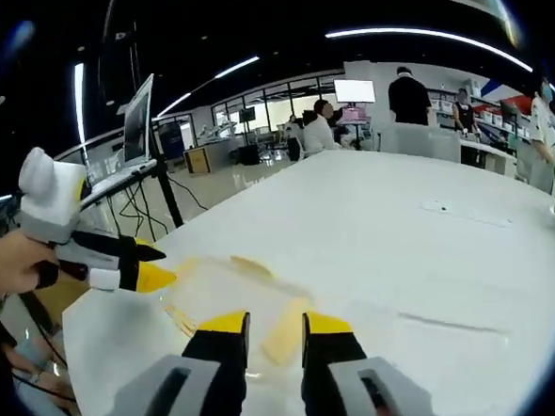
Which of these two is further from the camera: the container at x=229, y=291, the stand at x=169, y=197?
stand

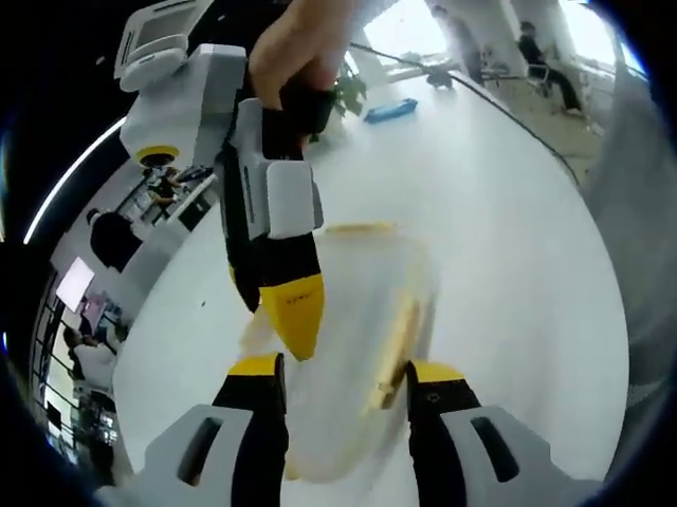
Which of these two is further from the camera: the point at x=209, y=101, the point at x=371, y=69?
point at x=371, y=69

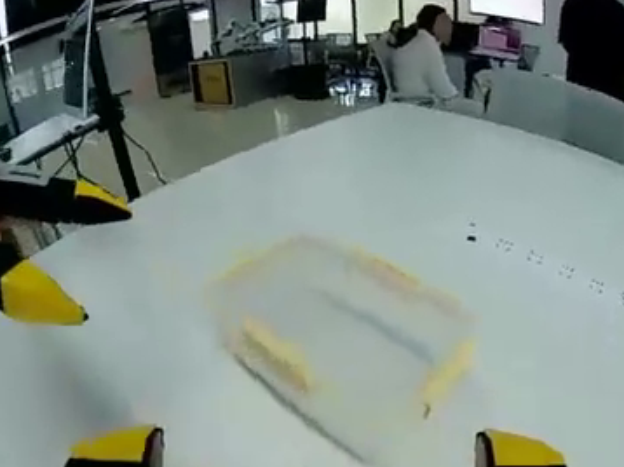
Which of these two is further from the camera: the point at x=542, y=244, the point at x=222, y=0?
point at x=222, y=0

